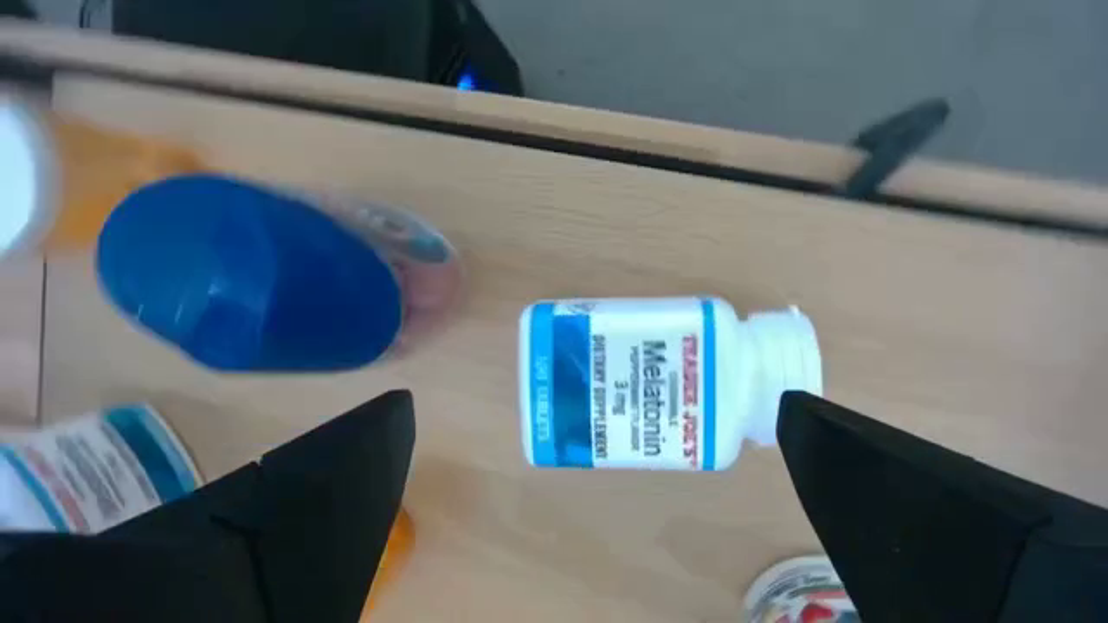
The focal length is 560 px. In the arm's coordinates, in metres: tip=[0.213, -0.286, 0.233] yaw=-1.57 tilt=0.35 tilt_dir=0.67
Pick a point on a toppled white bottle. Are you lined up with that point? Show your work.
Toppled white bottle: at (655, 381)
Where the gripper would land: (627, 366)
Offset right in the picture ~ 0.008 m
Offset up in the picture ~ -0.004 m
Picture right, in the arm's axes = (cos(yaw), sin(yaw)) = (cos(-1.57), sin(-1.57)) = (0.001, -1.000)
Picture up, in the arm's axes = (-sin(yaw), cos(yaw)) = (1.000, 0.001)
Move = offset right * picture right + offset up * picture up = 0.008 * (0.001, -1.000) + (-0.004) * (1.000, 0.001) = (-0.004, -0.008) m
Goal = tip + move = (0.213, -0.286) + (-0.004, -0.008) = (0.209, -0.294) m
Length of the move = sqrt((-0.004)**2 + (-0.008)**2) = 0.009 m
Lined up (within 0.02 m)? 0.009 < 0.02, so yes
